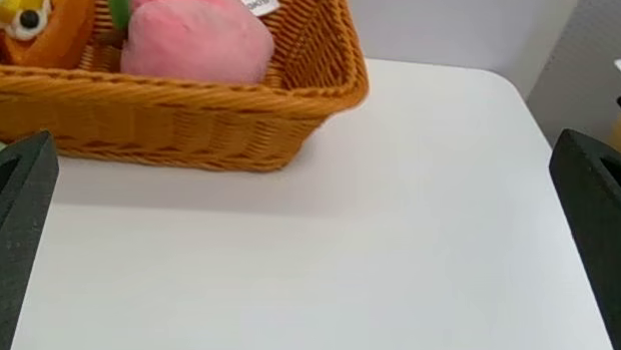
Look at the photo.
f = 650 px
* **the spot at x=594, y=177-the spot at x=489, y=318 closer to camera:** The spot at x=594, y=177.
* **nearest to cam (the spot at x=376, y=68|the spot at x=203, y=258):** The spot at x=203, y=258.
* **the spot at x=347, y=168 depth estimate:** 494 millimetres.
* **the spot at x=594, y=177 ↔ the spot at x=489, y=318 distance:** 311 millimetres.
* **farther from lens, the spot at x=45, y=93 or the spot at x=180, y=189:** The spot at x=180, y=189.
